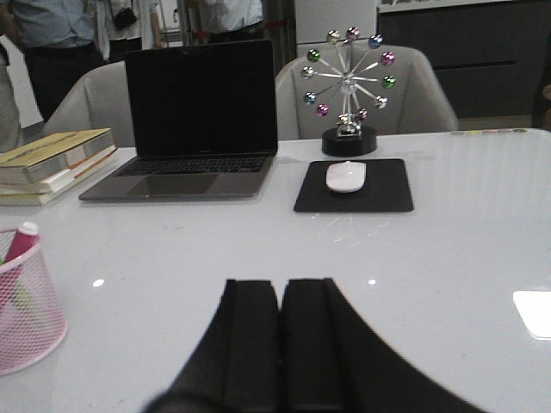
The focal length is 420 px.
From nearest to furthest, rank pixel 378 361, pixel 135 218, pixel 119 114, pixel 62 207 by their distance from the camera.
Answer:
1. pixel 378 361
2. pixel 135 218
3. pixel 62 207
4. pixel 119 114

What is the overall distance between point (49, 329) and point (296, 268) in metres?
0.244

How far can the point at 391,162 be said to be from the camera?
0.721 m

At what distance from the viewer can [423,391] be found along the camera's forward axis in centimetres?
7.2

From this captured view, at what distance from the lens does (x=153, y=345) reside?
0.380 meters

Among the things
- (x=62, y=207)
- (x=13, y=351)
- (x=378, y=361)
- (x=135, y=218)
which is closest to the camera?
(x=378, y=361)

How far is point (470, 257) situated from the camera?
0.452 m

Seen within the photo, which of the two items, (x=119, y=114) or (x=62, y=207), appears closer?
(x=62, y=207)

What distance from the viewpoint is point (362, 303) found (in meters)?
0.402

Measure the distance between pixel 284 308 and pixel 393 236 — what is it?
427 mm

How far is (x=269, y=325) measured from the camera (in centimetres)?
9.3

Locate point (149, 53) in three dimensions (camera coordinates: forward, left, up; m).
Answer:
(0.806, 0.233, 0.270)

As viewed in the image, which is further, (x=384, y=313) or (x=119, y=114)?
(x=119, y=114)

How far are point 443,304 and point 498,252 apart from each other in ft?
0.371

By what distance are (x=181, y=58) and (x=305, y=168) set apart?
31.4 centimetres

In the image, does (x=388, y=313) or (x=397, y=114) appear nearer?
(x=388, y=313)

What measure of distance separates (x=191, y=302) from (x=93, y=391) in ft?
0.389

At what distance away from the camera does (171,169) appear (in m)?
0.774

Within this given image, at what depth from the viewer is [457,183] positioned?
62.5cm

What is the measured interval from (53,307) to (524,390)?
1.275 ft

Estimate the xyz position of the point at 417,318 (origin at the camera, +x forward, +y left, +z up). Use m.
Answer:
(0.377, -0.128, -0.108)

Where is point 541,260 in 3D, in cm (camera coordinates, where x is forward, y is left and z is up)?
(43.5, -27.3, -6.5)

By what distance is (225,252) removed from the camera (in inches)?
20.15
